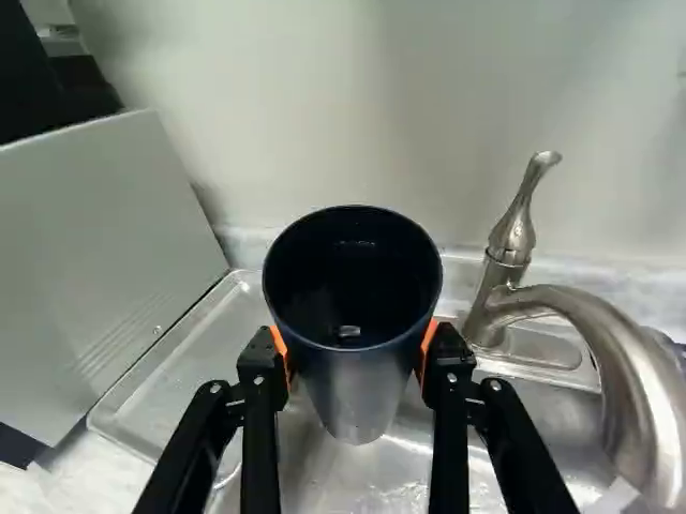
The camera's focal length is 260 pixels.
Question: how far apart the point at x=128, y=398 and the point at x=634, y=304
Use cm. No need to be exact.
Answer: Around 75 centimeters, point to point.

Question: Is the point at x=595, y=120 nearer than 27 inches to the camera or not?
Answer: Yes

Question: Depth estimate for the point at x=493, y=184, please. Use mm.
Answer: 358 millimeters, roughly.

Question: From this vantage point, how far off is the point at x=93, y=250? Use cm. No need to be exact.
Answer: 31 centimeters or so.

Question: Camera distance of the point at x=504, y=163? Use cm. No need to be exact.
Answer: It's 34 centimeters away.

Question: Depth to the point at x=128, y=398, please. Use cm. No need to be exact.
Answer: I'd say 36 centimeters.

